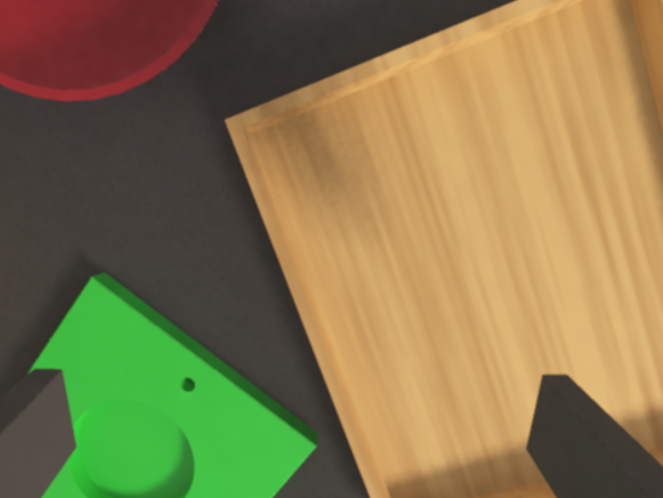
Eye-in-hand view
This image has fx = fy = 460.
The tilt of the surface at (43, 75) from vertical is 33°.
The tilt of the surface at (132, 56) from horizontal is 38°.
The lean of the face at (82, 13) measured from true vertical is 90°.
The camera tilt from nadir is 9°.
